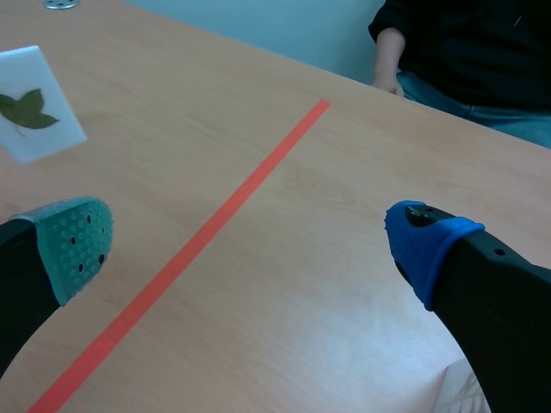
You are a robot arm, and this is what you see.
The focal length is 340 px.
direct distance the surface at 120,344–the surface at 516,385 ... 32 cm
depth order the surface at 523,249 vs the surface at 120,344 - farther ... The surface at 523,249
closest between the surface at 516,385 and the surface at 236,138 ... The surface at 516,385
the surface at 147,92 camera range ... 56 cm
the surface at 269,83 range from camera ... 61 cm
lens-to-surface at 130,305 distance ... 33 cm
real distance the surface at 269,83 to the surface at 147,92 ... 21 cm
